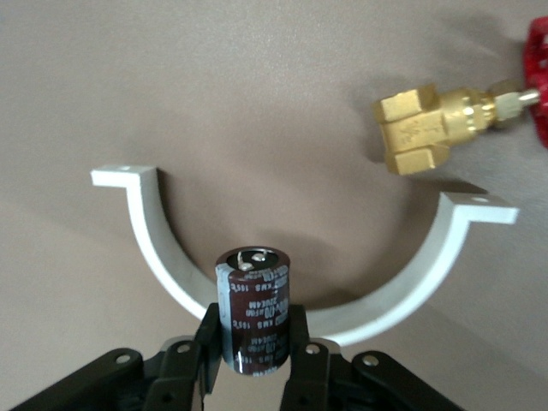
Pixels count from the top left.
What's the dark brown capacitor's width?
(a) 0.028 metres
(b) 0.003 metres
(c) 0.013 metres
(d) 0.006 metres
Answer:
a
Given the dark brown capacitor and the white curved bracket, return the one closer to the camera.
(a) the dark brown capacitor
(b) the white curved bracket
Answer:
a
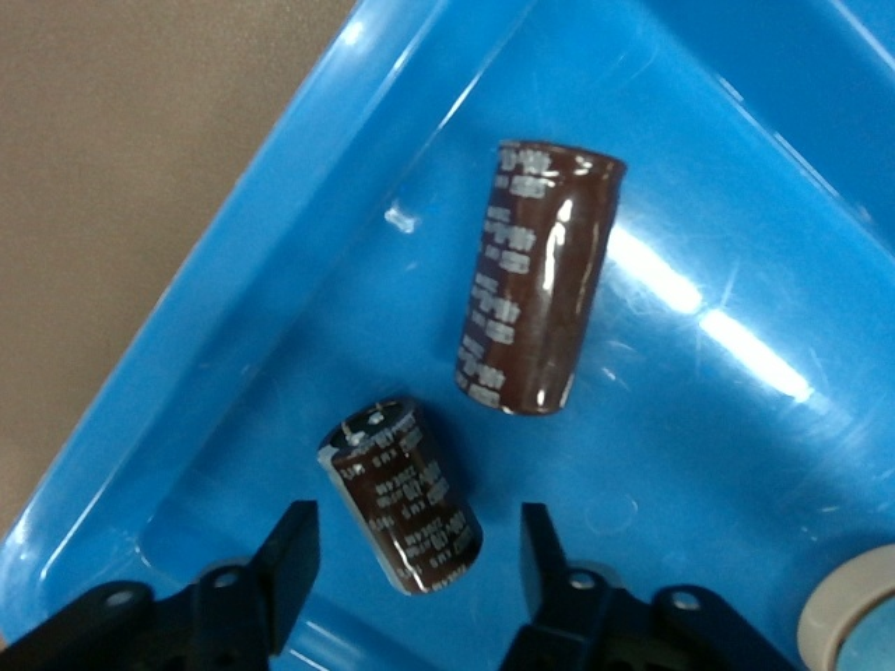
What's the larger capacitor at (x=539, y=280)'s width?
(a) 0.233 metres
(b) 0.057 metres
(c) 0.028 metres
(d) 0.115 metres
Answer:
c
